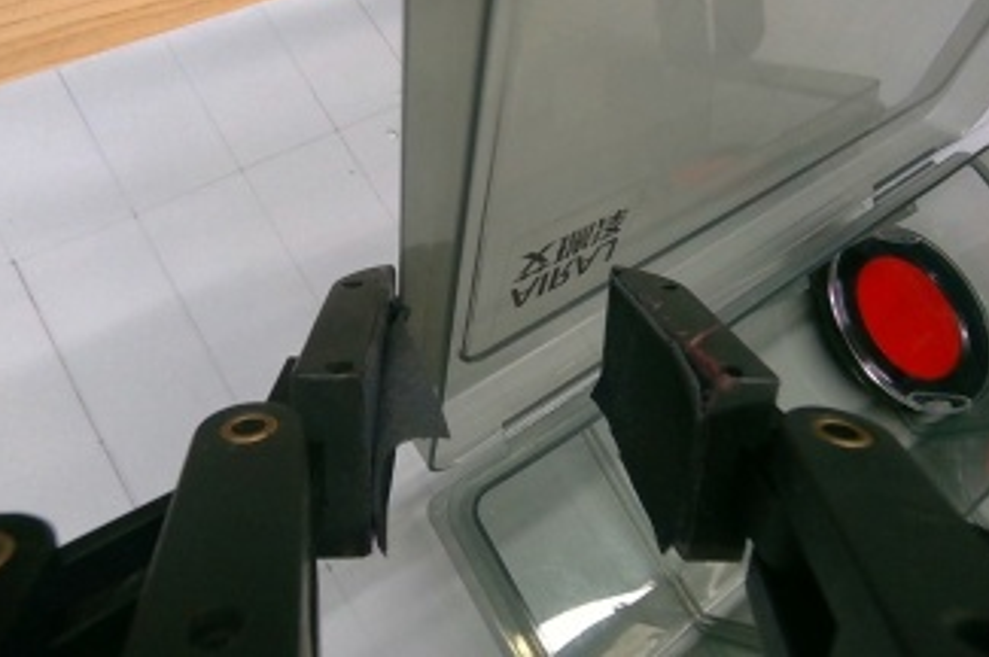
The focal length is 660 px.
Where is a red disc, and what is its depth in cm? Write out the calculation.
Position in the image: (905, 308)
Edge pixels: (861, 270), (958, 367)
Span in the image = √((958 − 861)² + (367 − 270)²) = 137 px
True span ≈ 4.0 cm
Depth = focal length × true span / span in the image = 660 × 4.0 / 137 = 19.3 cm
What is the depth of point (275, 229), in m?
0.178
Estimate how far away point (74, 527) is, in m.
0.145
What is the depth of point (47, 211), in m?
0.166
